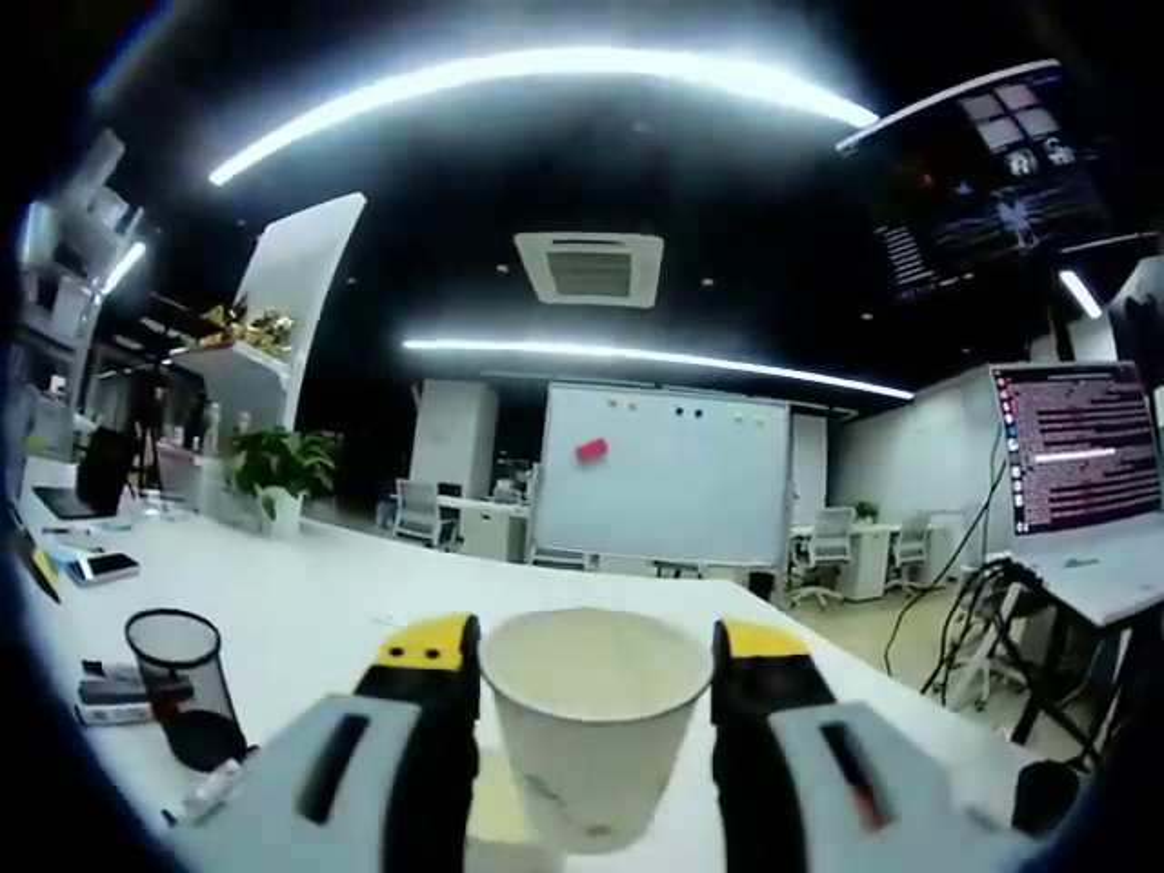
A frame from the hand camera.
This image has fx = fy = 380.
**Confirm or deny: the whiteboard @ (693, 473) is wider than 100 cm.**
nope

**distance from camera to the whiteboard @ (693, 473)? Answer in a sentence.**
The whiteboard @ (693, 473) sits 50.7 in from the camera.

